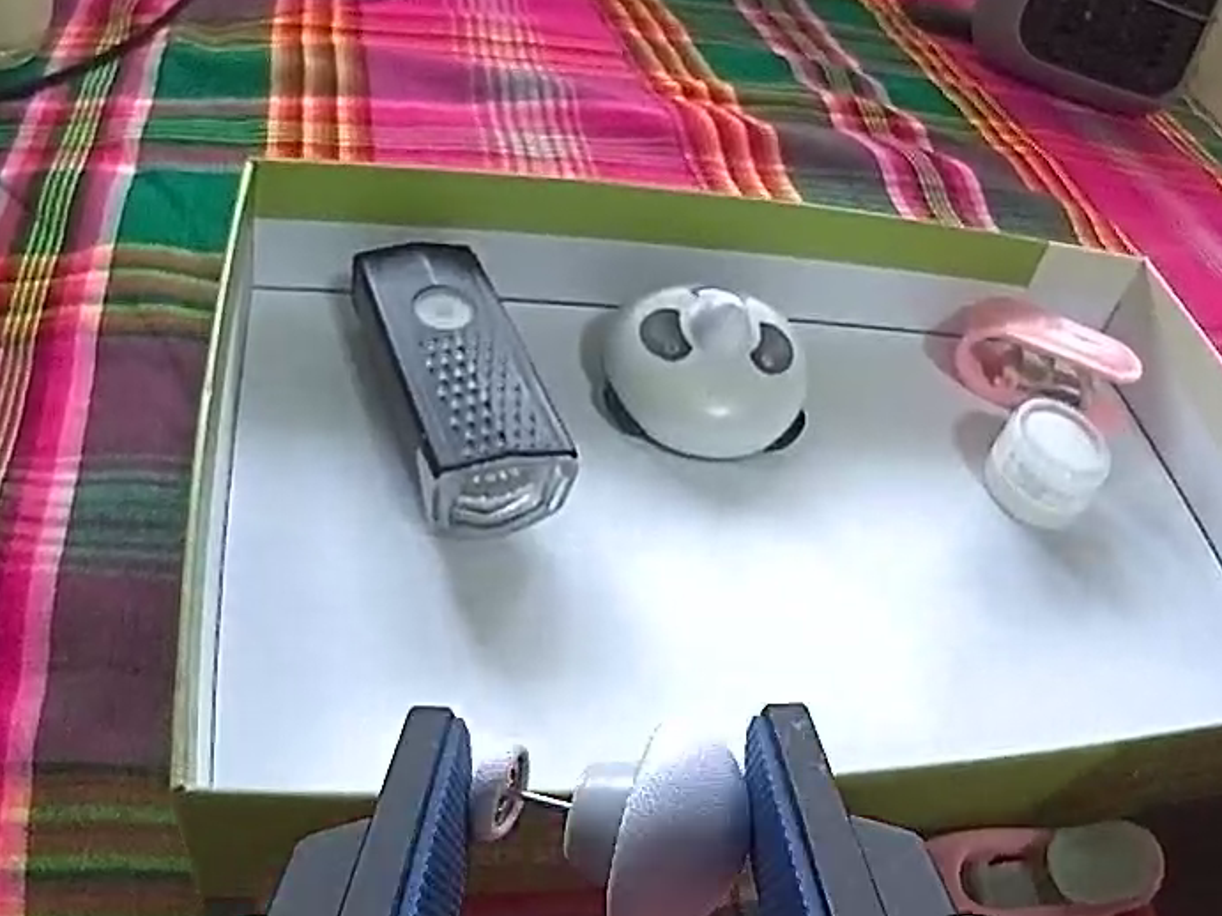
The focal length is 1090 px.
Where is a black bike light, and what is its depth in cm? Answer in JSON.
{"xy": [458, 382], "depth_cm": 20.0}
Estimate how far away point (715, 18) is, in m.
0.420
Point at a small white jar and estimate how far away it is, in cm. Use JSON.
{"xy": [1040, 460], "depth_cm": 23.5}
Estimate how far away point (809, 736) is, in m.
0.110
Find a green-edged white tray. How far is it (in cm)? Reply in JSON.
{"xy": [782, 633], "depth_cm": 20.5}
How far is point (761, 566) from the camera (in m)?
0.215
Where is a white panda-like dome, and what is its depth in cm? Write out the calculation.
Pixel: (702, 374)
Edges: (601, 387), (805, 361)
Size in the image = sqrt((805 - 601)^2 + (387 - 361)^2) = 206 px
Actual size: about 4.5 cm
Depth = focal length * actual size / size in the image = 1090 * 4.5 / 206 = 23.8 cm
